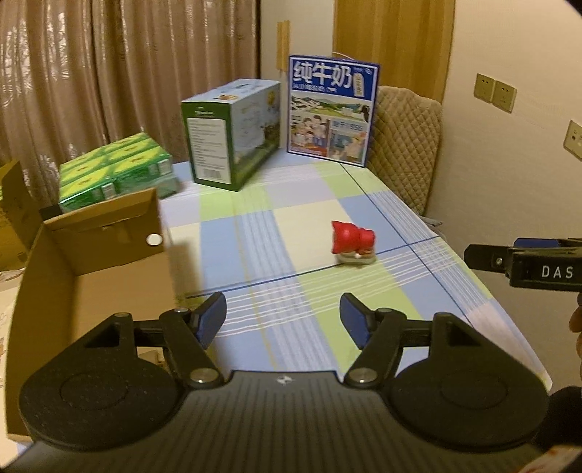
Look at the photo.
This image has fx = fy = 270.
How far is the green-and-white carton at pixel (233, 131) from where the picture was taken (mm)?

508 mm

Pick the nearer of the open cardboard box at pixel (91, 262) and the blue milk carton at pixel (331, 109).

the open cardboard box

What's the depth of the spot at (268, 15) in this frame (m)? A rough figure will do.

0.98 m

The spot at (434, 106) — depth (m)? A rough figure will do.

0.77 m

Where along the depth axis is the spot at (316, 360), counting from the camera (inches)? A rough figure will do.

12 in

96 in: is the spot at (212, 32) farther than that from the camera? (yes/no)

no

